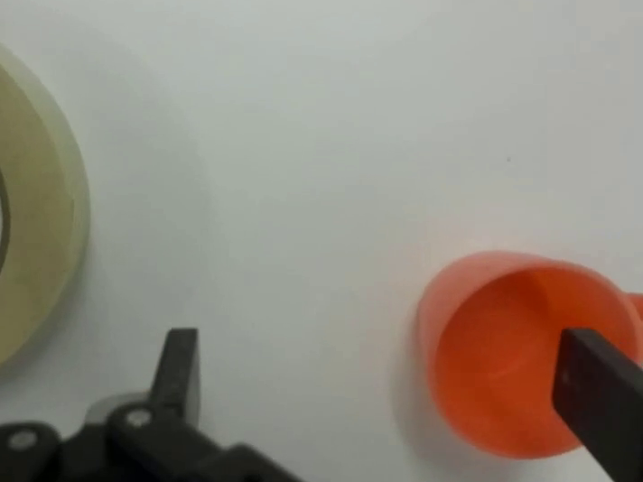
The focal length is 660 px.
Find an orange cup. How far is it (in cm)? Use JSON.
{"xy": [507, 297], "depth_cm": 22.3}
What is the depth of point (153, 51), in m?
0.205
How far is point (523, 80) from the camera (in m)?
0.209
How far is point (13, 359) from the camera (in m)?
0.229
